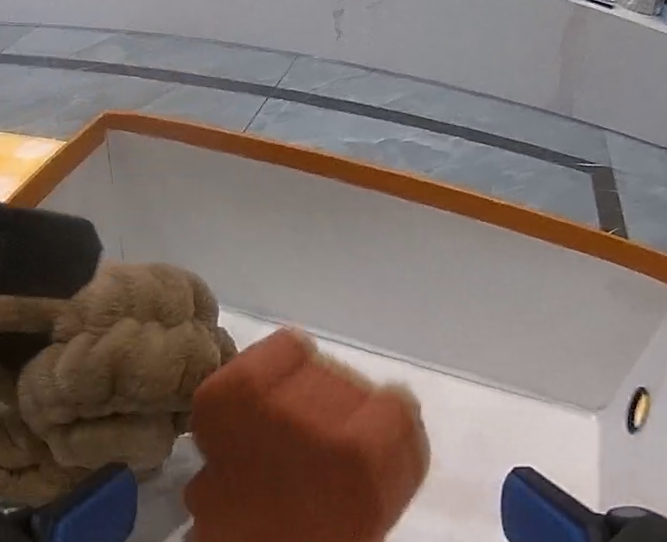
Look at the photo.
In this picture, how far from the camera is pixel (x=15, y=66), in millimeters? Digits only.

1472

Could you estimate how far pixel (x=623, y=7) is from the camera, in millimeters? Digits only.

1353

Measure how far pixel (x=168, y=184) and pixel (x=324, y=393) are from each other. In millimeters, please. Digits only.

177

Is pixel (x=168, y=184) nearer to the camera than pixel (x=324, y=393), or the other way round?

pixel (x=324, y=393)

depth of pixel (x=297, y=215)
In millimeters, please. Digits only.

298

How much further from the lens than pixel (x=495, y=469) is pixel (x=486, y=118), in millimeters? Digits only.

1145

